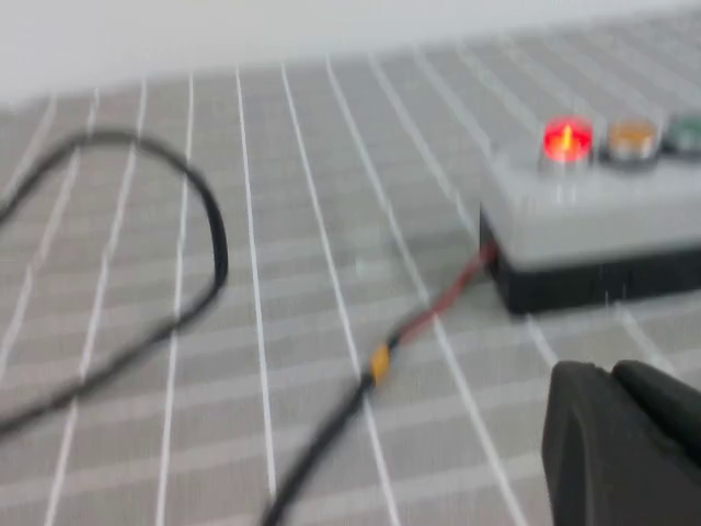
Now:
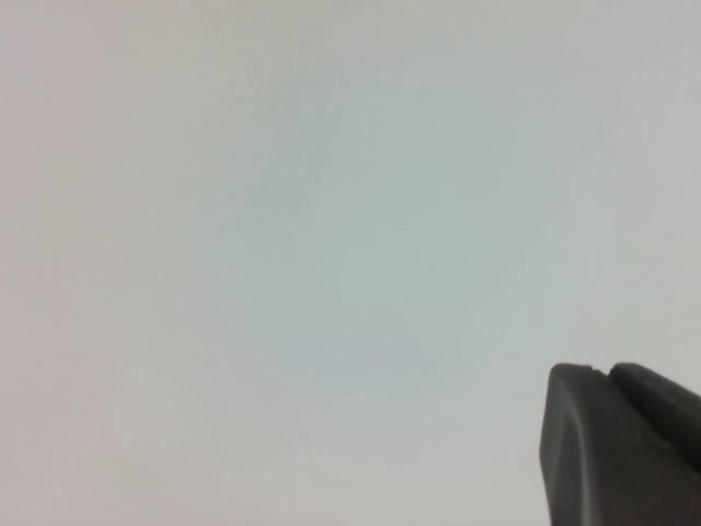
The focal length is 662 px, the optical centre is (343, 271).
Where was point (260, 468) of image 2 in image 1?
out of view
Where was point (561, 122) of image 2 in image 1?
out of view
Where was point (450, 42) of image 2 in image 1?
out of view
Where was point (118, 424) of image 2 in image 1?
out of view
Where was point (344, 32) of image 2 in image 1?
out of view
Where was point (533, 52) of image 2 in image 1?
out of view
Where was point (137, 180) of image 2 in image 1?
out of view
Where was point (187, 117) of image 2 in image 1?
out of view
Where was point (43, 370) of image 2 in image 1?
out of view
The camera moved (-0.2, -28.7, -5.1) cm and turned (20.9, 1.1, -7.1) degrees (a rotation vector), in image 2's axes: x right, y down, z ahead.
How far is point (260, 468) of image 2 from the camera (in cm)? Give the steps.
In image 1: out of view, so can't triangulate
Estimated depth ≈ 42.7 cm
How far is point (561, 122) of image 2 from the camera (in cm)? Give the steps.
In image 1: out of view, so can't triangulate
Estimated depth ≈ 36.3 cm
